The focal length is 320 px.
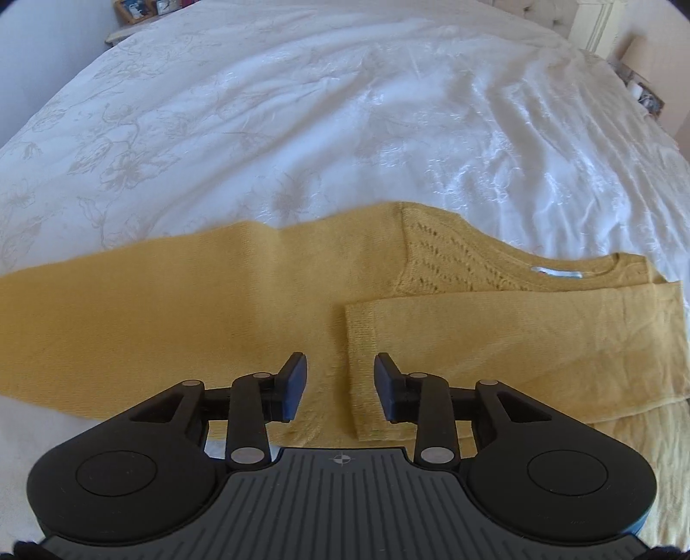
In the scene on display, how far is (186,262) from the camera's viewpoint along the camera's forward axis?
207mm

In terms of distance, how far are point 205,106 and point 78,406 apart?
33.0cm

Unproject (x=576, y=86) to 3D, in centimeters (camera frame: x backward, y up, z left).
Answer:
(-57.5, 56.0, -65.6)

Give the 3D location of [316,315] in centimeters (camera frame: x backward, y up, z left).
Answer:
(-20.0, -1.8, 1.5)

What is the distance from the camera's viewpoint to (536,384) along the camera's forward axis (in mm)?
189

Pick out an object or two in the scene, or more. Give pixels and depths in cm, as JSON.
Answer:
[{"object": "white bed", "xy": [345, 129], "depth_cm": 29.6}, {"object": "yellow sweater", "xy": [173, 315], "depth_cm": 18.8}]

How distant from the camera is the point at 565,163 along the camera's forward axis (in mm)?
319

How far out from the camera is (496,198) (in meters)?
0.276

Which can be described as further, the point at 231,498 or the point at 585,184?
the point at 585,184

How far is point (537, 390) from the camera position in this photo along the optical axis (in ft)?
0.612

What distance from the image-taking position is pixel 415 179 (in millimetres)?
269

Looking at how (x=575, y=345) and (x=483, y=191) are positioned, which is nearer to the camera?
(x=575, y=345)

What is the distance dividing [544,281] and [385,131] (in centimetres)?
21.3

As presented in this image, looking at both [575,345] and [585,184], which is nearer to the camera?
[575,345]

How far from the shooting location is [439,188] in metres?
0.268

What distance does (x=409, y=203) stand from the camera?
0.243 meters

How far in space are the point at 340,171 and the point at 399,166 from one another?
0.056 meters

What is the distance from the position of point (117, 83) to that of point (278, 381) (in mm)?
542
